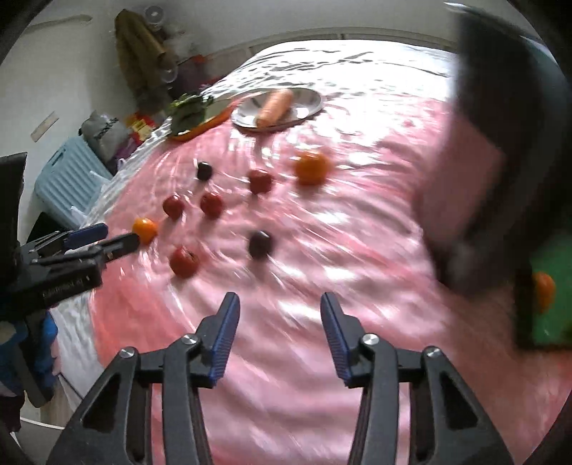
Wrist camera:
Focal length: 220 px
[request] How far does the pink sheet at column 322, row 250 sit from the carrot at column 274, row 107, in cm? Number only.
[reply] 28.9
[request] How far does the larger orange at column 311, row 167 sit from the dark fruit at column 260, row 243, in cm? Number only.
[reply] 11.0
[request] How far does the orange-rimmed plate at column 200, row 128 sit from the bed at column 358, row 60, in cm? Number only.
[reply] 58.6
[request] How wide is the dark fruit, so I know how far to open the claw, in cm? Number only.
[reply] 2.5
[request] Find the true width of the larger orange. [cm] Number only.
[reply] 4.4
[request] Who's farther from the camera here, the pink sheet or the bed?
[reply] bed
